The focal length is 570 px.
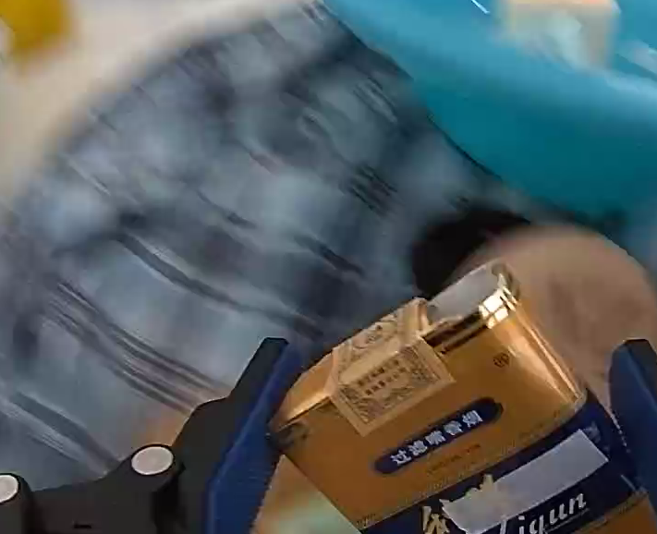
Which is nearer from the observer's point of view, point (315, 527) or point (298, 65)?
point (315, 527)

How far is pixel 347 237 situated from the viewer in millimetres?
228

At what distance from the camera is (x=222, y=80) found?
29.9cm

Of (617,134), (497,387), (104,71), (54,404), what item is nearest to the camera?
(497,387)

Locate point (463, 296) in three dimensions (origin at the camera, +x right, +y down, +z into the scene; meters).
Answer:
(0.022, 0.005, 0.091)

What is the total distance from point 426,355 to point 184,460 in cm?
4.2

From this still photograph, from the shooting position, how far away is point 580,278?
0.150 m

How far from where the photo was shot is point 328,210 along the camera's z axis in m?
0.226

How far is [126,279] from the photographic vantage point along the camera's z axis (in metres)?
0.194

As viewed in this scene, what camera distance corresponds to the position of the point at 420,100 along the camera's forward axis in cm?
25.9

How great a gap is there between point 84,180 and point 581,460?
0.218 metres

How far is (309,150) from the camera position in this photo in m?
0.248

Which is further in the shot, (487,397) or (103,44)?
(103,44)

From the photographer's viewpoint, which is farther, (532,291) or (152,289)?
(152,289)

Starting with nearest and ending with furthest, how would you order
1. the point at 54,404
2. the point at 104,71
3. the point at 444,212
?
1. the point at 54,404
2. the point at 444,212
3. the point at 104,71

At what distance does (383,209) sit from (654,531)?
17.8 centimetres

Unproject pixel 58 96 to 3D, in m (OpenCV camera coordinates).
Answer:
(-0.206, -0.116, 0.374)

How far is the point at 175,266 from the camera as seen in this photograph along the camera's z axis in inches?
8.19

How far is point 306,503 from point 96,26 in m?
0.460

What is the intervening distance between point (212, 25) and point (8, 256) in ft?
0.861

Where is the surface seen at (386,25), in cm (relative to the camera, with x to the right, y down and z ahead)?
(1.7, -7.6, 16.8)

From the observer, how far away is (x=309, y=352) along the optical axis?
0.200m

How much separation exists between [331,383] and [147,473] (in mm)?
35
